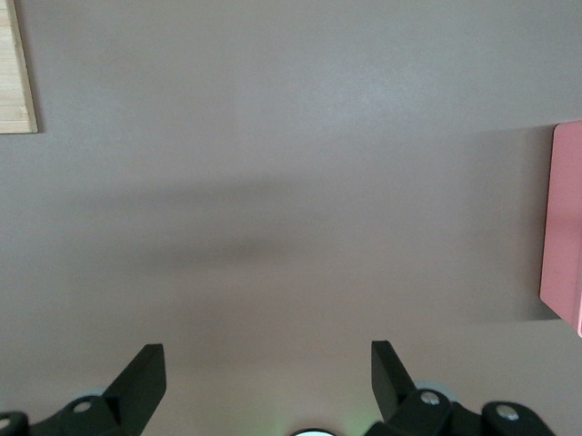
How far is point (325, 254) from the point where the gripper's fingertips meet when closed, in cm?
44.3

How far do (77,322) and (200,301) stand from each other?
238 millimetres

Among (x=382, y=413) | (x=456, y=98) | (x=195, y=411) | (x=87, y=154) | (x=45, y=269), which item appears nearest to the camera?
(x=382, y=413)

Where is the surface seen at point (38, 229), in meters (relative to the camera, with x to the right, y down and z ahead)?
(-0.443, 0.017, 0.607)

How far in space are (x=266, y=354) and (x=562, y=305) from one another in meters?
0.49

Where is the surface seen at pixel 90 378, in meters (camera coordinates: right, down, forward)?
(-0.392, 0.307, 0.673)

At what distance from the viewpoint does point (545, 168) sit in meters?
0.56

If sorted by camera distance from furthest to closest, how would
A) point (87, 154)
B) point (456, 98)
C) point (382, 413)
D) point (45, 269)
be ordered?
point (45, 269) > point (87, 154) > point (456, 98) > point (382, 413)

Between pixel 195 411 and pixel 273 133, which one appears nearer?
pixel 273 133

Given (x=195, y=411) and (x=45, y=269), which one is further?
(x=195, y=411)

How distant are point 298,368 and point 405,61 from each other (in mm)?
555

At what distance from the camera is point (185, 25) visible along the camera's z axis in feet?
1.73

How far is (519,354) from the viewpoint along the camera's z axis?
0.63 m

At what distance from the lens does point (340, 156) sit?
22.19 inches

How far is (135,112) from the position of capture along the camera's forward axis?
0.56 m

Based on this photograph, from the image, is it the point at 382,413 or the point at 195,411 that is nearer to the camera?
the point at 382,413

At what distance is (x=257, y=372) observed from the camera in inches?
25.94

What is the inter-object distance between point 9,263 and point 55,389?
263mm

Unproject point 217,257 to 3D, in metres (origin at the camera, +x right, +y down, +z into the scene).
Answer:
(-0.130, 0.066, 0.609)

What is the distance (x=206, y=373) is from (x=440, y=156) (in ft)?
1.87

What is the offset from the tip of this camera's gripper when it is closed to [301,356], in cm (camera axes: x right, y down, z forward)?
(2.6, 19.4, 48.4)

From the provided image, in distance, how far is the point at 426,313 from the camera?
24.44 inches

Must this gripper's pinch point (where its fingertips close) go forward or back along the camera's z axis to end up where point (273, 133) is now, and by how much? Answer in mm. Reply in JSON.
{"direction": "forward", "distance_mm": 395}

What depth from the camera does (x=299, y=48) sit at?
1.735 feet

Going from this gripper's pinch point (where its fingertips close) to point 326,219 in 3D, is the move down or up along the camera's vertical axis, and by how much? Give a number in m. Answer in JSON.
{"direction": "up", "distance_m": 0.060}

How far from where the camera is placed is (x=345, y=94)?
54.1cm

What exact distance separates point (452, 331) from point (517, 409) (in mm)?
596
